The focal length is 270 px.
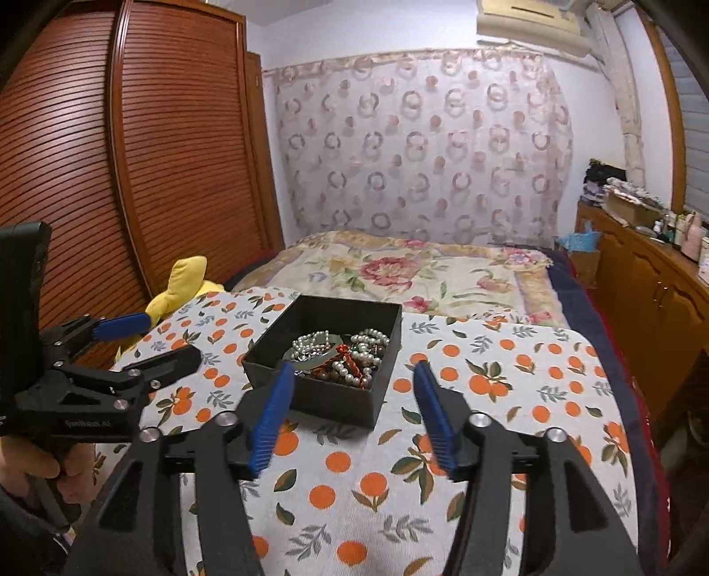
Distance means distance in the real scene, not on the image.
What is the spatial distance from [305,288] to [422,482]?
2.988ft

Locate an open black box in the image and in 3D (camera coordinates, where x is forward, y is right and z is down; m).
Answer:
(274, 350), at (0.287, -0.086, 0.057)

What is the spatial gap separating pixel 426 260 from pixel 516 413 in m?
1.04

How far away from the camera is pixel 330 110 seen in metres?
1.75

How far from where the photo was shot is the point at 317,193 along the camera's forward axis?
2.15 m

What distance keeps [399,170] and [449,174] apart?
37.5 centimetres

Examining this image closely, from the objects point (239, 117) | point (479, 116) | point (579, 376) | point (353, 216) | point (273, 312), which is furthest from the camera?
point (353, 216)

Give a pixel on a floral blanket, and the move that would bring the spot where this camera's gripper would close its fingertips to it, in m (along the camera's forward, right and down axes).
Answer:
[420, 270], offset (0.995, 0.283, -0.155)

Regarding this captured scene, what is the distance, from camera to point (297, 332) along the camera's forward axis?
33.0 centimetres

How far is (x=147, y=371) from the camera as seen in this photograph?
11.1 centimetres

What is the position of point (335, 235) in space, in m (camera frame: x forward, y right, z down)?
(1.462, -0.096, -0.348)

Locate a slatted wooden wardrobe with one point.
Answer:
(132, 155)

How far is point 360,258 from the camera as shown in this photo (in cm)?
129.3

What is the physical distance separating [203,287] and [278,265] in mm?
512

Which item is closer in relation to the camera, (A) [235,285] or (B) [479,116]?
(A) [235,285]

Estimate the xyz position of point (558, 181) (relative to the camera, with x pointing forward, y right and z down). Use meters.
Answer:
(1.433, 1.491, -0.852)

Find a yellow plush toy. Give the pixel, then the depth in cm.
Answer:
(182,288), 59.2 cm

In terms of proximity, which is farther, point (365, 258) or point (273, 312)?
point (365, 258)

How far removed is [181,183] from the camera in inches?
31.91

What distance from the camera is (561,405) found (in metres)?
0.20

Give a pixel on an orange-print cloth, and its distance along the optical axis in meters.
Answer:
(509, 398), 0.229 meters

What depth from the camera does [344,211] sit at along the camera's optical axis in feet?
7.10
